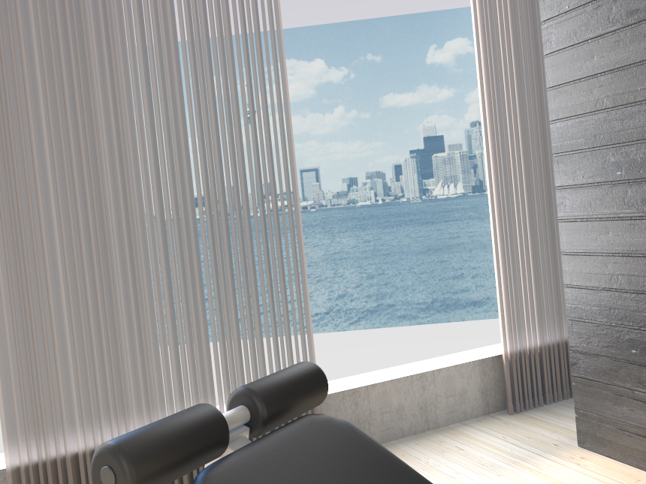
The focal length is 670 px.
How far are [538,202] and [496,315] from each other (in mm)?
29454

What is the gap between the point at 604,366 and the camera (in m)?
2.41

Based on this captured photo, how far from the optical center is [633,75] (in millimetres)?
2157

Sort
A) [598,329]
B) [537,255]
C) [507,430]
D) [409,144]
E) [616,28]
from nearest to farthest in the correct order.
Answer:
[616,28] → [598,329] → [507,430] → [537,255] → [409,144]

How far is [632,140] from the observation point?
219cm

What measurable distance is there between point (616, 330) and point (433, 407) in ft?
3.01

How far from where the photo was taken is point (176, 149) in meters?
2.40

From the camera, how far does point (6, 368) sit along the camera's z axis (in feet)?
7.24

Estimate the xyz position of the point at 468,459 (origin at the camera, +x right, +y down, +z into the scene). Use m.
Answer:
(0.56, 0.84, 2.57)

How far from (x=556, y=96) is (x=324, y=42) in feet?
99.6

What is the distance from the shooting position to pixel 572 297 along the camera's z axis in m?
2.52

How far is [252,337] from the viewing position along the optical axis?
8.34 ft

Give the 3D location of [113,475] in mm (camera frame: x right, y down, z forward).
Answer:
(-259, 288, 834)

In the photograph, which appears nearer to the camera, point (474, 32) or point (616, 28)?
point (616, 28)

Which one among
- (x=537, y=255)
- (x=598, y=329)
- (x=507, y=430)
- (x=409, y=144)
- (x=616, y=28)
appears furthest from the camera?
(x=409, y=144)

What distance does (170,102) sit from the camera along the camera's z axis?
239 cm

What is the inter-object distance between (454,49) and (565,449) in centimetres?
3044

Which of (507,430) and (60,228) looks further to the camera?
(507,430)

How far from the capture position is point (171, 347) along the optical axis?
2.39 meters

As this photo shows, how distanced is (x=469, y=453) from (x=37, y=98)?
2055 mm

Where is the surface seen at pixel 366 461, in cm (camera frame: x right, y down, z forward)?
(7, 33, 101)

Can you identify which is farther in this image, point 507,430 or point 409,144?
point 409,144

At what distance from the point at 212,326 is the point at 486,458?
116cm
